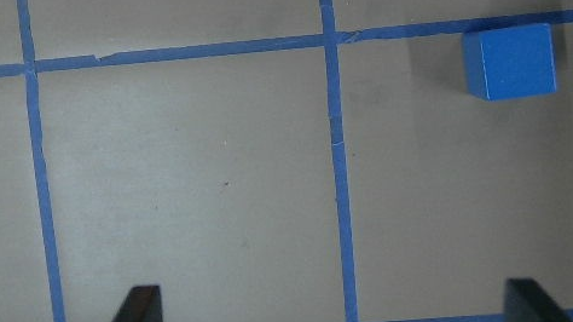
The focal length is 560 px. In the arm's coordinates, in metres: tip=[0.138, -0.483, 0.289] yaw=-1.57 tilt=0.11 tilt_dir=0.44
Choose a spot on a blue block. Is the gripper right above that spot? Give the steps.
Blue block: at (509, 62)
Spot straight below the gripper: (321, 159)
Gap right in the picture ≈ 0.132 m
Gap up in the picture ≈ 0.074 m
Picture right, in the arm's axes = (cos(yaw), sin(yaw)) = (cos(-1.57), sin(-1.57)) = (0.001, -1.000)
Picture up, in the arm's axes = (-sin(yaw), cos(yaw)) = (1.000, 0.001)
Move = gap right × picture right + gap up × picture up = 0.132 × (0.001, -1.000) + 0.074 × (1.000, 0.001) = (0.074, -0.132) m
New position = tip + move = (0.138, -0.483) + (0.074, -0.132) = (0.212, -0.615) m
Distance to move = √(0.074² + (-0.132)²) = 0.151 m
Lined up (within 0.02 m)? 0.151 ≥ 0.02, so no
